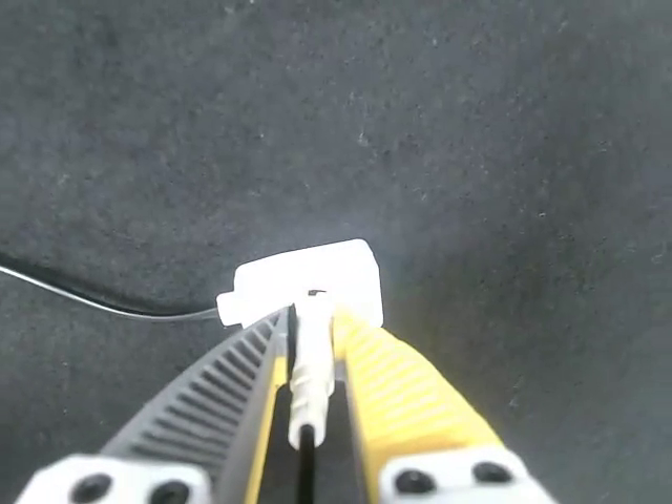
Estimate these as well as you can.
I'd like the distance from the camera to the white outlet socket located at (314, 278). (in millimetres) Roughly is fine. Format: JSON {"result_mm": 167}
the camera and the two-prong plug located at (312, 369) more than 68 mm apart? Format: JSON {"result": true}
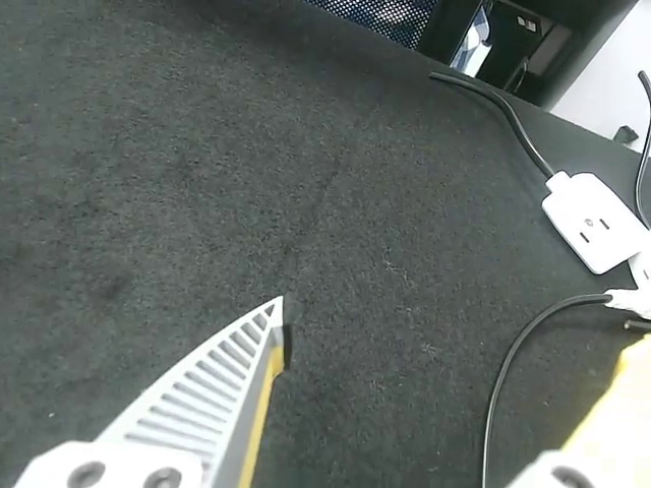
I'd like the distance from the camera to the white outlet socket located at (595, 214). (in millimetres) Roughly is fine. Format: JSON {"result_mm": 242}
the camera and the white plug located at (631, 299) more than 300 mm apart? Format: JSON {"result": false}
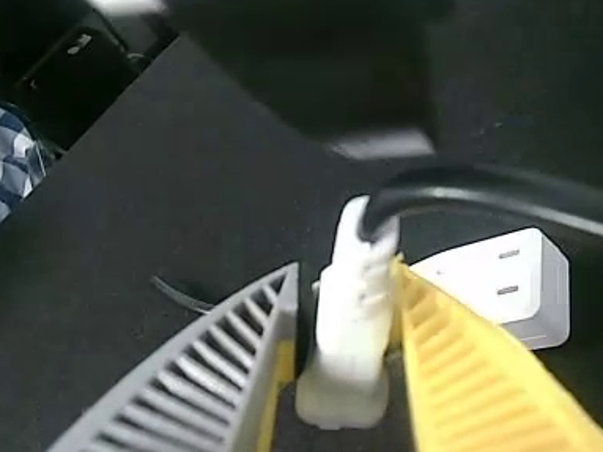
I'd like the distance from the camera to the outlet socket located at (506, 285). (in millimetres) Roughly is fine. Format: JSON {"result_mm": 198}
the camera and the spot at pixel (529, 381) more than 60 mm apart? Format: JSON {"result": true}
